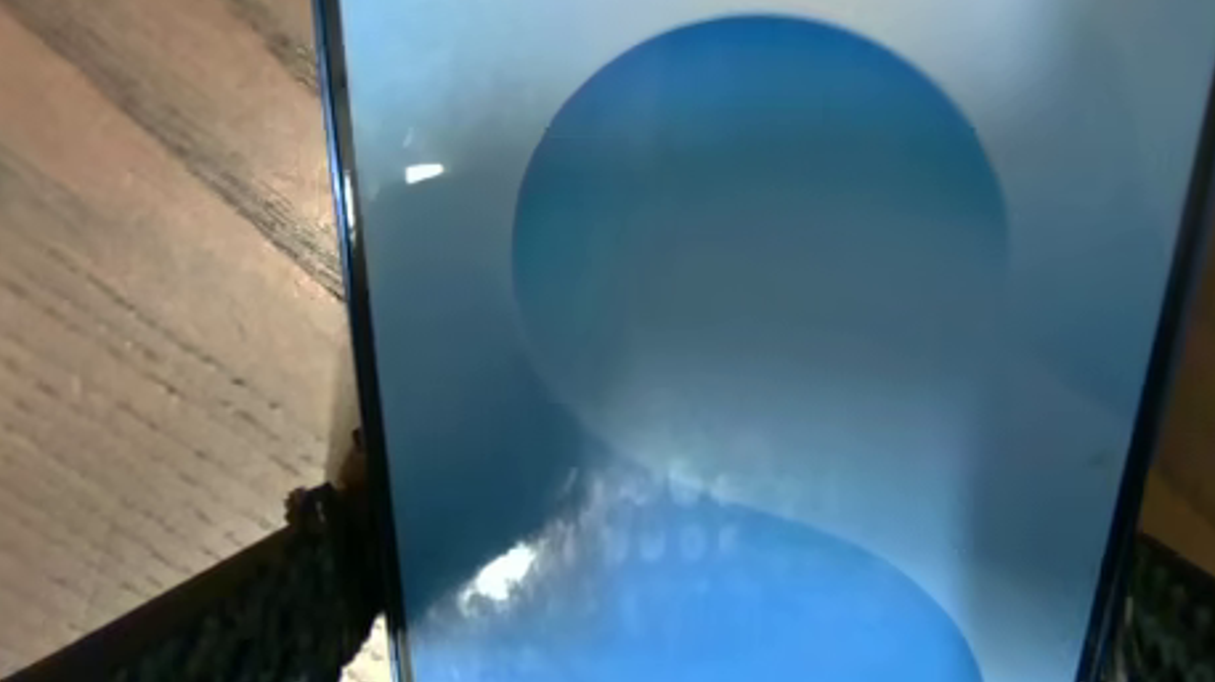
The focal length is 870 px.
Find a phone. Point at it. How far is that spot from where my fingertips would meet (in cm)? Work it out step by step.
Where the fingertips would meet: pixel (717, 575), depth ~ 9.5 cm
Phone: pixel (781, 51), depth ~ 7.2 cm
Ahead = object depth - fingertip depth = 7.2 - 9.5 = -2.3 cm
Right of the fingertips ~ 0.6 cm
Down from the fingertips ~ -5.2 cm
Straight-line distance = sqrt(ahead**2 + right**2 + down**2) = sqrt((-2.3)**2 + 0.6**2 + (-5.2)**2) = 5.7 cm
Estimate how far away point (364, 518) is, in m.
0.096
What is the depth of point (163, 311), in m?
0.089
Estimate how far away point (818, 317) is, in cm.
8.0
